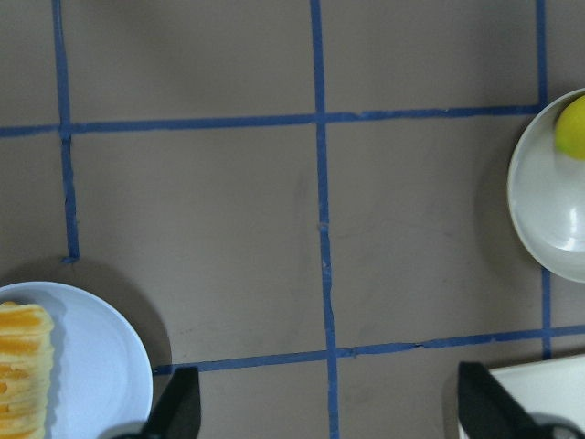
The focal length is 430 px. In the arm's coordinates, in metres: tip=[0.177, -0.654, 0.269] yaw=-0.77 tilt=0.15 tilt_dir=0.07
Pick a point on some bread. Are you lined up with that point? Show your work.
Bread: pixel (25, 324)
Spot straight below the gripper: (280, 278)
Error right in the picture ≈ -0.229 m
Error up in the picture ≈ -0.028 m
Picture right, in the arm's axes = (cos(yaw), sin(yaw)) = (cos(-0.77), sin(-0.77)) = (0.718, -0.696)
Picture up, in the arm's axes = (-sin(yaw), cos(yaw)) = (0.696, 0.718)
Move = error right × picture right + error up × picture up = -0.229 × (0.718, -0.696) + (-0.028) × (0.696, 0.718) = (-0.184, 0.139) m
Target = tip + move = (0.177, -0.654) + (-0.184, 0.139) = (-0.007, -0.515) m
Length of the move = √((-0.184)² + 0.139²) = 0.231 m
Lined up (within 0.02 m)? 0.231 ≥ 0.02, so no
